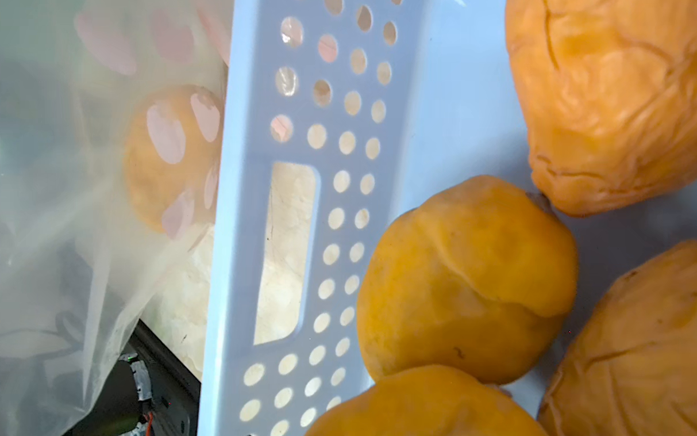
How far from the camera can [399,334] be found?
112 millimetres

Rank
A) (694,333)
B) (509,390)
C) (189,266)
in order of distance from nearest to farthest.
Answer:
(694,333)
(509,390)
(189,266)

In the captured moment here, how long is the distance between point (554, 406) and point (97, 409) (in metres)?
0.382

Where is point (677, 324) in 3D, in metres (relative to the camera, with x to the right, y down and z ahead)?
(0.074, 0.022, 0.075)

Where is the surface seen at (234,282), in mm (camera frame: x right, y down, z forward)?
(-39, 22, 143)

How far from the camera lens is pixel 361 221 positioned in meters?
0.175

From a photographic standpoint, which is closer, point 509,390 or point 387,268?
point 387,268

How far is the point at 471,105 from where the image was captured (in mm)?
160

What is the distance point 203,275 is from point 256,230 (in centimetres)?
20.9

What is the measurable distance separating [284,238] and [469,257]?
0.171m

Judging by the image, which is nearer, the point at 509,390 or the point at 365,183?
the point at 509,390

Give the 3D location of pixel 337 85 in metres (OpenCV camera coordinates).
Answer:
(-0.003, -0.046, 0.154)

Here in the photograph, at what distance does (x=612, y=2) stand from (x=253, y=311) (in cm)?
13.7

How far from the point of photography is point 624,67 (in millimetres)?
73

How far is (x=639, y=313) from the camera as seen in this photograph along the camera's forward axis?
0.269 feet

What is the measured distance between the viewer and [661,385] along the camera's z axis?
73 millimetres

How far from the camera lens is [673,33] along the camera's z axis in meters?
0.067

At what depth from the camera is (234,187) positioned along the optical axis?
5.44 inches

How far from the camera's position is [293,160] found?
0.147m

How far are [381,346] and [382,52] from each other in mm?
111

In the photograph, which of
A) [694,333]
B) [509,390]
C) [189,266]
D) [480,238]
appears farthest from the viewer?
[189,266]

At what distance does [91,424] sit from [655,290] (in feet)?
1.351

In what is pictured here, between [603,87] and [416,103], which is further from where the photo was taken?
[416,103]
